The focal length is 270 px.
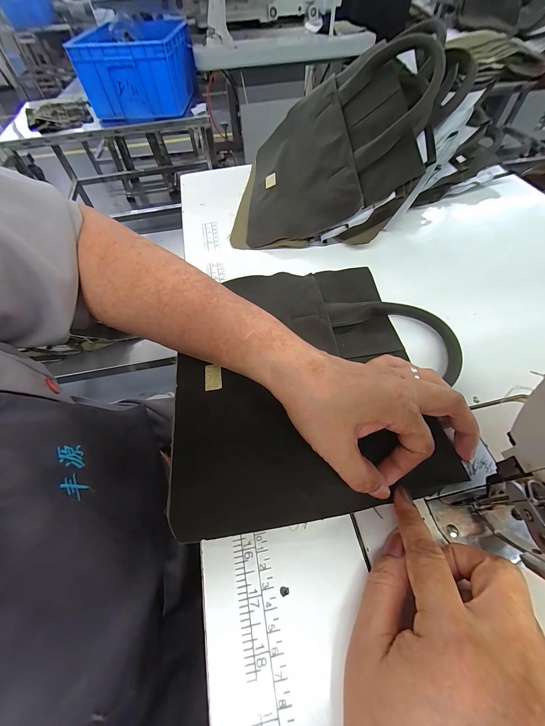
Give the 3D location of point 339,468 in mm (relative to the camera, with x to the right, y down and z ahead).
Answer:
(43, 68, 173)

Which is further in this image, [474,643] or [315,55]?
[315,55]

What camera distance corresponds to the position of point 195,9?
1.24 m

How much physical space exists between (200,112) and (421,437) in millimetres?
1455

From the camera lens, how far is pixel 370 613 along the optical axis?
0.474 feet

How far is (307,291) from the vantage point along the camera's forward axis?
0.977 feet

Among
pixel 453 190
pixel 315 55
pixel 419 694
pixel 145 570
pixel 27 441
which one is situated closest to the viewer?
pixel 419 694

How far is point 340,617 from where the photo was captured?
16.1 centimetres

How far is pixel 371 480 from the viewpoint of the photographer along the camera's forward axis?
6.84 inches

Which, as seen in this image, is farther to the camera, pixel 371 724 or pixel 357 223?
pixel 357 223

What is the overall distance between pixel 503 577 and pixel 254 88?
6.048ft

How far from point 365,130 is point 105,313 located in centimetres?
36.9

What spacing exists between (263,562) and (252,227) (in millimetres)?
380

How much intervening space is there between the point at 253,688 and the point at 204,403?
0.18 m

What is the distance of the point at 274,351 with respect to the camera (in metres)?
0.18

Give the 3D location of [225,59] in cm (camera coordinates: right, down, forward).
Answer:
(-19.4, -125.5, 111.4)

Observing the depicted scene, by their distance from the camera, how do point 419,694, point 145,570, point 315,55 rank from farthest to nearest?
point 315,55, point 145,570, point 419,694

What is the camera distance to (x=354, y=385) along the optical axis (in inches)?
6.73

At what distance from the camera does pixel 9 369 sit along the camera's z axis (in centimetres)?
18.4

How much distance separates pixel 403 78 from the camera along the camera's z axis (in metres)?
0.31

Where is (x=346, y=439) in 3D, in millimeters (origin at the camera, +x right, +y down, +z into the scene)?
(46, 47, 167)

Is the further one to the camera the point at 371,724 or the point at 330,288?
the point at 330,288

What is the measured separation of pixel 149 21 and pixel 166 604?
2.04 meters
